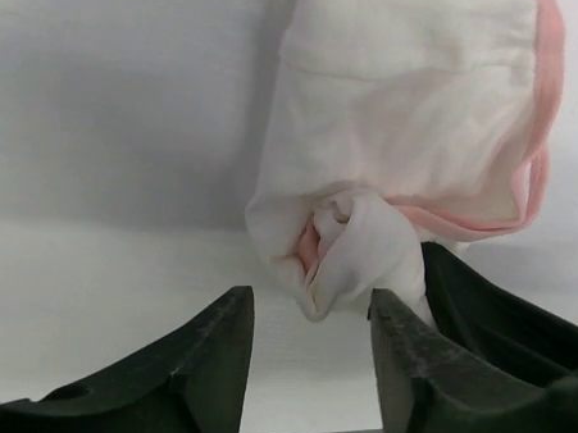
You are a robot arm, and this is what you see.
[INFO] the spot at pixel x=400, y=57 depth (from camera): 14.4 centimetres.
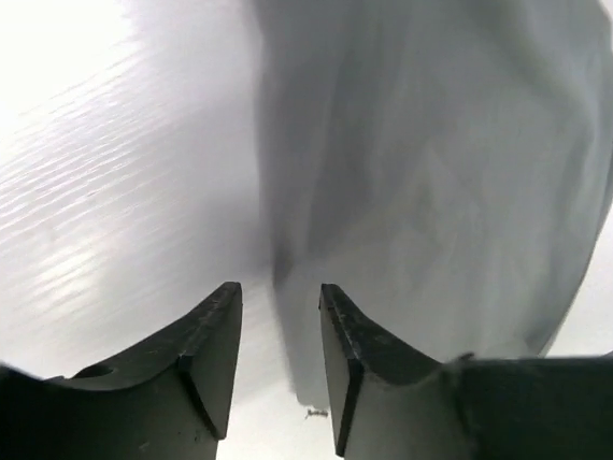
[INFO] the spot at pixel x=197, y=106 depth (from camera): 13.6 centimetres.
